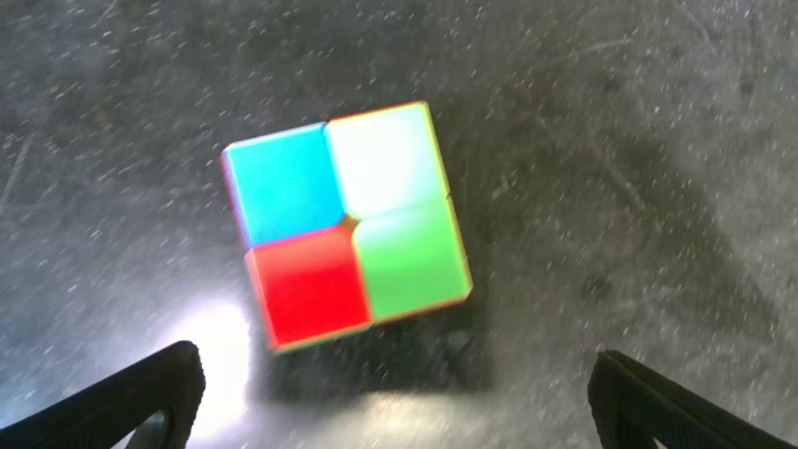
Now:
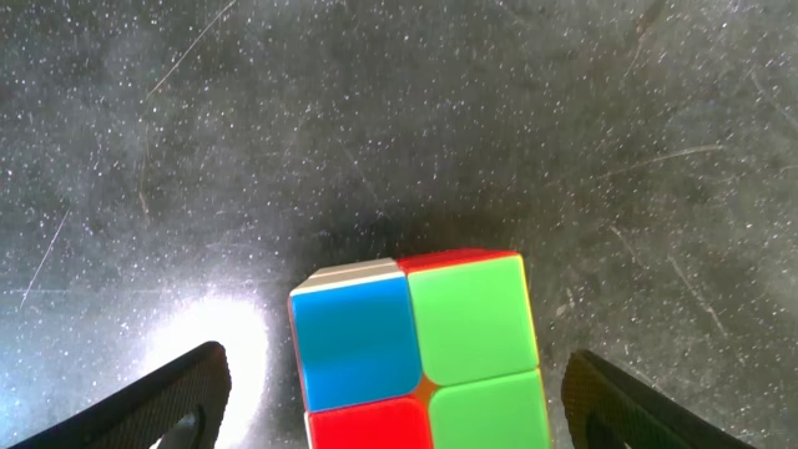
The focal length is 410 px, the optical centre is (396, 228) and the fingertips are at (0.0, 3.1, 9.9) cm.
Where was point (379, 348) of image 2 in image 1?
[307, 188]
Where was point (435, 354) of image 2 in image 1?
[356, 191]
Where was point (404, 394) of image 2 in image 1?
[331, 227]
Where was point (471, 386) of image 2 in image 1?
[389, 216]
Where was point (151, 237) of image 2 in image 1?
[114, 151]
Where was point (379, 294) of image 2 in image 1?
[304, 144]
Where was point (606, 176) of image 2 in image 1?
[528, 72]
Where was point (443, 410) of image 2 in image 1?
[366, 239]
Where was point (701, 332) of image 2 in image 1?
[621, 206]
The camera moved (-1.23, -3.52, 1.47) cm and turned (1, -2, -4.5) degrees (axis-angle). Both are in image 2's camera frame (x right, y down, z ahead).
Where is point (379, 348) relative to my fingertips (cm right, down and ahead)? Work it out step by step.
Match in image 1: (307, 188)
Lens distortion: small
Without the rotation = (307, 188) rotated by (-1, 2, 4.5) degrees = (325, 189)
Parallax in y = 189 - 348 = -159 px
Pixels from centre = 189 - 228 = -39 px
Depth = (focal length × move down - pixels from centre × move ahead) / parallax = (410 × (-3.52) - (-39) × 1.47) / (-159) = (-1443.2 - (-57.33)) / (-159) = -1385.87 / (-159) = 8.7 cm
Right of the camera = (x - centre x) × depth / focal length = (379 - 396) × 8.7 / 410 = -0.4 cm
Down from the camera = (y - centre y) × depth / focal length = (348 - 228) × 8.7 / 410 = 2.5 cm
From the fingertips = (right, down, depth) - fingertips = (-0.4, 2.5, 8.7) - (0.0, 3.1, 9.9) = (-0.4, -0.6, -1.2) cm
Between the fingers? maybe
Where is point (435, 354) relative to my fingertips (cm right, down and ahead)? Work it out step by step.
Match in image 1: (356, 191)
Lens distortion: small
Without the rotation = (356, 191) rotated by (-1, 2, 4.5) degrees = (373, 196)
Parallax in y = 196 - 354 = -158 px
Pixels from centre = 196 - 228 = -32 px
Depth = (focal length × move down - pixels from centre × move ahead) / parallax = (410 × (-3.52) - (-32) × 1.47) / (-158) = (-1443.2 - (-47.04)) / (-158) = -1396.16 / (-158) = 8.8 cm
Right of the camera = (x - centre x) × depth / focal length = (435 - 396) × 8.8 / 410 = 0.8 cm
Down from the camera = (y - centre y) × depth / focal length = (354 - 228) × 8.8 / 410 = 2.7 cm
From the fingertips = (right, down, depth) - fingertips = (0.8, 2.7, 8.8) - (0.0, 3.1, 9.9) = (0.8, -0.4, -1.1) cm
Between the fingers? yes
